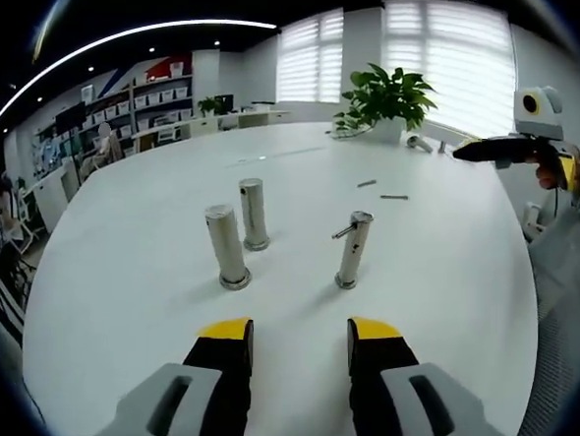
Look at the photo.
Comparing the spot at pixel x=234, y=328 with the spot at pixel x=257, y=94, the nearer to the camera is the spot at pixel x=234, y=328.
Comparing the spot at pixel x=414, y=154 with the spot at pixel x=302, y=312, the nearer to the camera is the spot at pixel x=302, y=312.
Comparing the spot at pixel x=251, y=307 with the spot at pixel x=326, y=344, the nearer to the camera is the spot at pixel x=326, y=344.
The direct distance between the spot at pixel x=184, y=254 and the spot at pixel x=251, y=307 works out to 4 inches.
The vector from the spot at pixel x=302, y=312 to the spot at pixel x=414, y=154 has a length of 30 inches.
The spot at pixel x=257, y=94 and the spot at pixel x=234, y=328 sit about 200 inches from each other.
